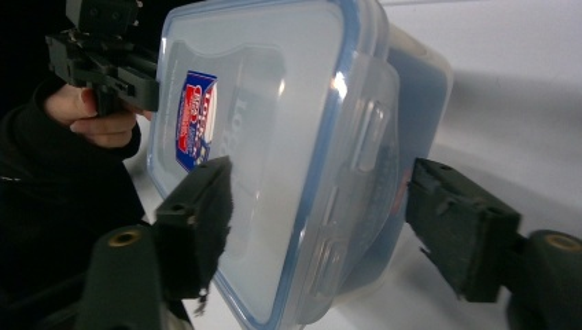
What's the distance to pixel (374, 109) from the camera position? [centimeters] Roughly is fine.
7 centimeters
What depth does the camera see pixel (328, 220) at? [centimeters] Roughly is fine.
8 centimeters
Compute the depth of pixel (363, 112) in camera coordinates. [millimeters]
70 millimeters
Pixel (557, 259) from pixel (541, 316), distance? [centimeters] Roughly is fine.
1 centimeter
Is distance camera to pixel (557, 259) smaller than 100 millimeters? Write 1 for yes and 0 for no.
1
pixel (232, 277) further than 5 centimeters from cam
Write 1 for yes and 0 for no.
1
